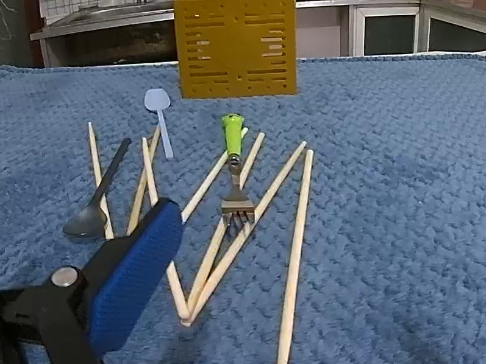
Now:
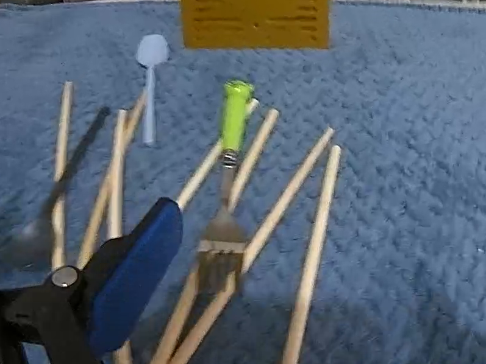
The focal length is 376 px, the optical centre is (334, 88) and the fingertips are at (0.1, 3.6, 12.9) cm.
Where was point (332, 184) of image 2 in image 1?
[309, 172]
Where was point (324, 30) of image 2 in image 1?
[292, 80]
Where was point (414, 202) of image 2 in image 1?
[369, 178]
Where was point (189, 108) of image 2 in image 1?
[196, 136]
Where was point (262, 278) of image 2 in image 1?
[267, 228]
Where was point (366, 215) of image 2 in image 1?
[336, 188]
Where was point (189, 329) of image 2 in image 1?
[219, 260]
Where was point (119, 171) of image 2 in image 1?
[150, 175]
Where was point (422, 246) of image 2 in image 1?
[377, 202]
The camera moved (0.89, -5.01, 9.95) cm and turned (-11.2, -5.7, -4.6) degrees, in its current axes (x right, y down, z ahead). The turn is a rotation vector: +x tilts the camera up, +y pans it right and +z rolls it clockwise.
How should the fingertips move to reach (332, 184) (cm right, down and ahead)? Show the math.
In image 1: (309, 172)
Lens distortion: small
Without the rotation = (309, 172) rotated by (11.2, 5.7, 4.6) degrees = (343, 96)
Parallax in y = 96 - 184 = -88 px
Pixels from centre = 96 - 88 = 8 px
Depth = (focal length * move down - pixels from centre * move ahead) / parallax = (376 * (-5.01) - 8 * 9.95) / (-88) = (-1883.76 - 79.6) / (-88) = -1963.36 / (-88) = 22.3 cm
Right of the camera = (x - centre x) * depth / focal length = (332 - 334) * 22.3 / 376 = -0.1 cm
Down from the camera = (y - centre y) * depth / focal length = (184 - 88) * 22.3 / 376 = 5.7 cm
Offset = (right, down, depth) - fingertips = (-0.1, 5.7, 22.3) - (0.1, 3.6, 12.9) = (-0.2, 2.1, 9.4) cm
Between the fingers? no
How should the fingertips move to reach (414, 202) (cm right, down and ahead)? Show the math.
In image 1: (369, 178)
Lens distortion: small
Without the rotation = (369, 178) rotated by (11.2, 5.7, 4.6) degrees = (401, 107)
Parallax in y = 107 - 202 = -95 px
Pixels from centre = 107 - 88 = 19 px
Depth = (focal length * move down - pixels from centre * move ahead) / parallax = (376 * (-5.01) - 19 * 9.95) / (-95) = (-1883.76 - 189.05) / (-95) = -2072.81 / (-95) = 21.8 cm
Right of the camera ~ 4.8 cm
Down from the camera ~ 6.9 cm
Offset = (right, down, depth) - fingertips = (4.8, 6.9, 21.8) - (0.1, 3.6, 12.9) = (4.7, 3.3, 8.9) cm
Between the fingers? no
